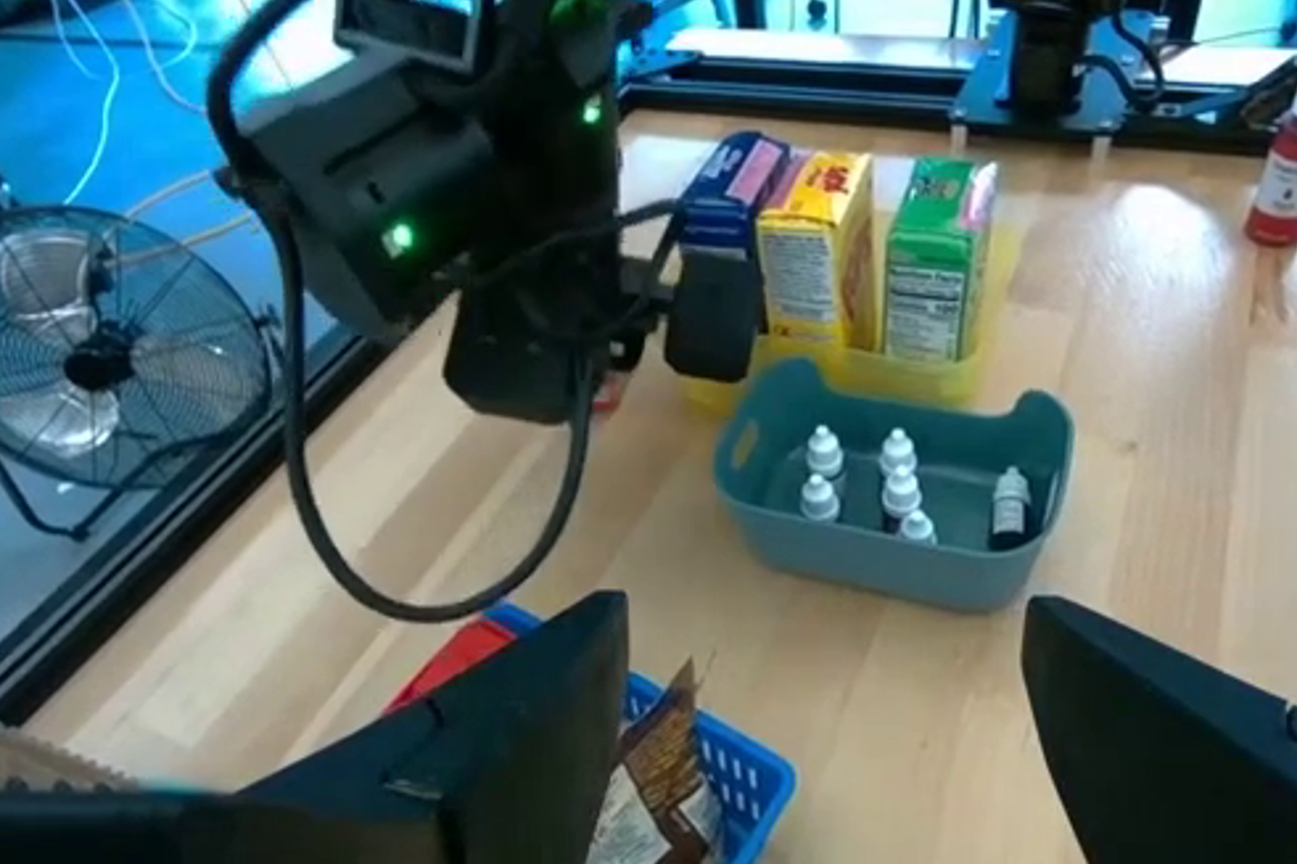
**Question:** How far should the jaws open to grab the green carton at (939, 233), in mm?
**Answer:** About 43 mm

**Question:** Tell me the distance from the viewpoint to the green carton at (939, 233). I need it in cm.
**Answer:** About 38.5 cm

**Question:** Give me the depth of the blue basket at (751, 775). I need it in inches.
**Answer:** About 12.1 in

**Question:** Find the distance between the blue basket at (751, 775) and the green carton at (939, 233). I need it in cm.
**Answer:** About 24.6 cm

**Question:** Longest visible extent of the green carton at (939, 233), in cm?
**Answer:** About 9.7 cm

